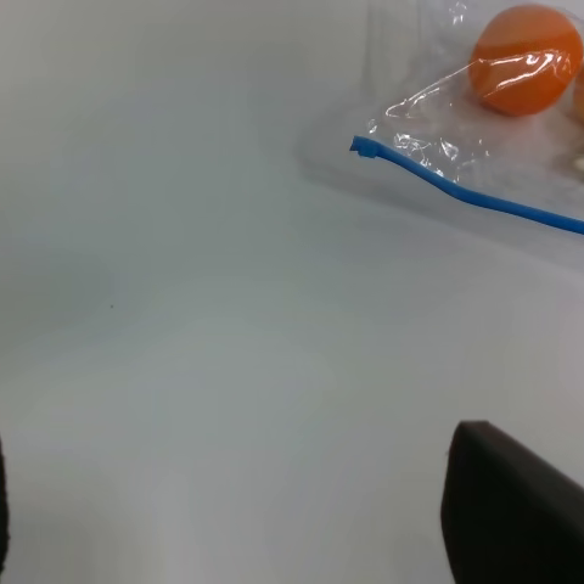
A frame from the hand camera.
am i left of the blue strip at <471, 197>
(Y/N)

Y

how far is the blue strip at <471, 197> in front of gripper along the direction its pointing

28 cm

